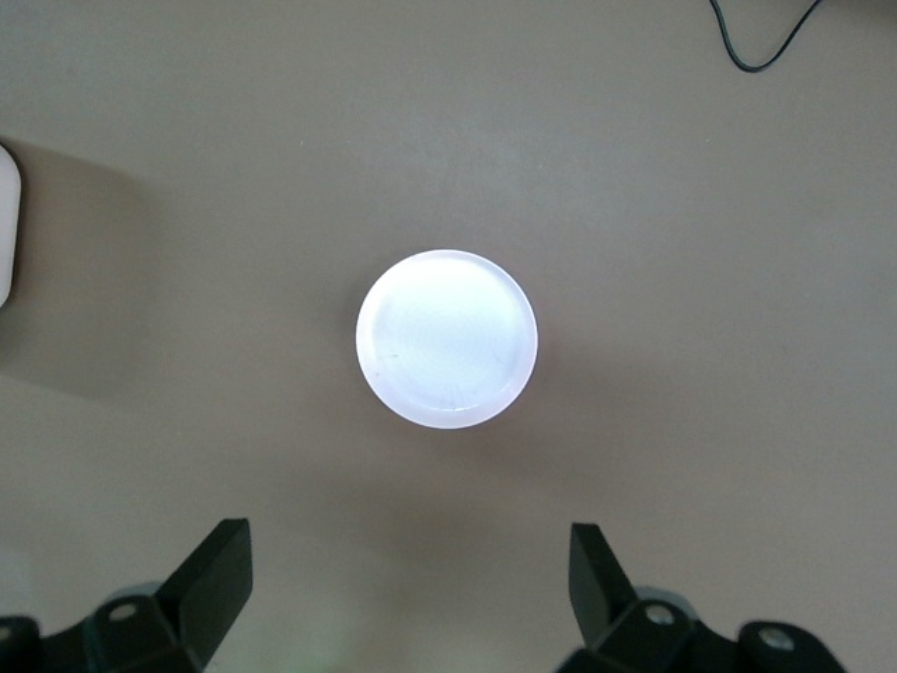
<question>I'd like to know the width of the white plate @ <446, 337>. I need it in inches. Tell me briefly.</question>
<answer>The white plate @ <446, 337> is roughly 7 in across.</answer>
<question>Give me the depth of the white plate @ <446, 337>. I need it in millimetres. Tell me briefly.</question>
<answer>The z-distance from the camera to the white plate @ <446, 337> is 562 mm.</answer>
